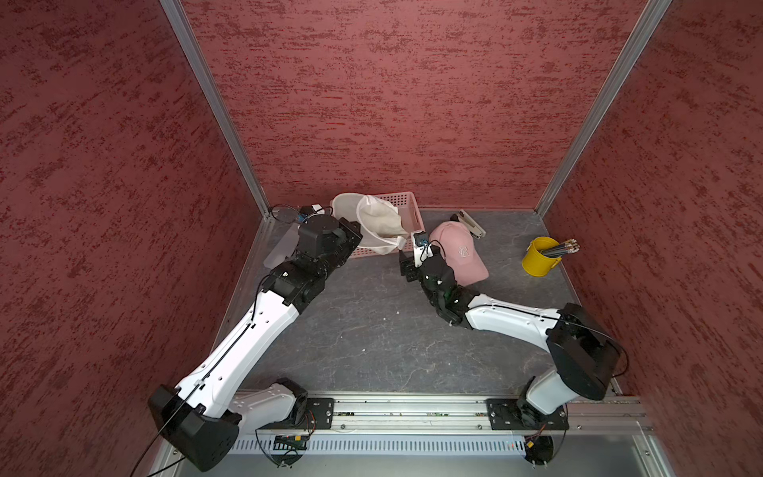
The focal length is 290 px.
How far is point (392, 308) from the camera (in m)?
0.944
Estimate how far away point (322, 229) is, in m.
0.502
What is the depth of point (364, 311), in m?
0.947
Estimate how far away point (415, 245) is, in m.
0.726
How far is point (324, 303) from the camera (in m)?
0.961
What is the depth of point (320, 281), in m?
0.518
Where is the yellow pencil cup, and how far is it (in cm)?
(535, 263), 97.1 cm
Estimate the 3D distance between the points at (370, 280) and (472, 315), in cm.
48.4
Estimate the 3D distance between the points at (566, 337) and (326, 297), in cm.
72.9
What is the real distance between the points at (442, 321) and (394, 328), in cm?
15.7
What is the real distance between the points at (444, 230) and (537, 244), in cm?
32.1
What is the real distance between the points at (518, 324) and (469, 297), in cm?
13.3
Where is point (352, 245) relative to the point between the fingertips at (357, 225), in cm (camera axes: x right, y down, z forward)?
-0.1, 4.8, -9.2
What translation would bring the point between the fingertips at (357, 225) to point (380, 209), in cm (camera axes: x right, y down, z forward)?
5.4, -5.4, 14.0
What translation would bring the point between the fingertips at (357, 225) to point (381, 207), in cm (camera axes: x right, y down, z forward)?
5.6, -6.0, 14.0
